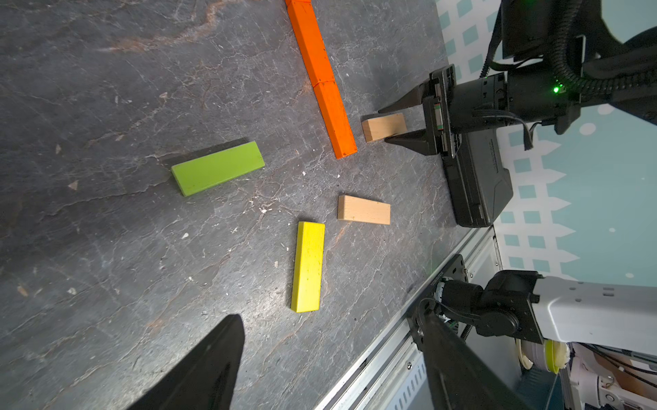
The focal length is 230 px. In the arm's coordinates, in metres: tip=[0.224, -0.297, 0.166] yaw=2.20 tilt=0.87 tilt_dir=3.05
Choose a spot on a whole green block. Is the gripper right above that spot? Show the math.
Whole green block: at (218, 167)
Spot straight below the gripper: (230, 275)
Error right in the image ≈ -0.019 m
Error up in the image ≈ 0.091 m
Image right, in the arm's axes = (cos(yaw), sin(yaw)) = (cos(2.20), sin(2.20)) = (-0.589, 0.808)
Image up, in the arm's axes = (-sin(yaw), cos(yaw)) = (-0.808, -0.589)
Move = error right × image right + error up × image up = -0.019 × (-0.589, 0.808) + 0.091 × (-0.808, -0.589) = (-0.062, -0.069) m
New position = tip + move = (0.224, -0.297) + (-0.062, -0.069) = (0.162, -0.366) m
Distance to move = √((-0.062)² + (-0.069)²) = 0.093 m
Lined up (within 0.02 m)? 0.093 ≥ 0.02, so no
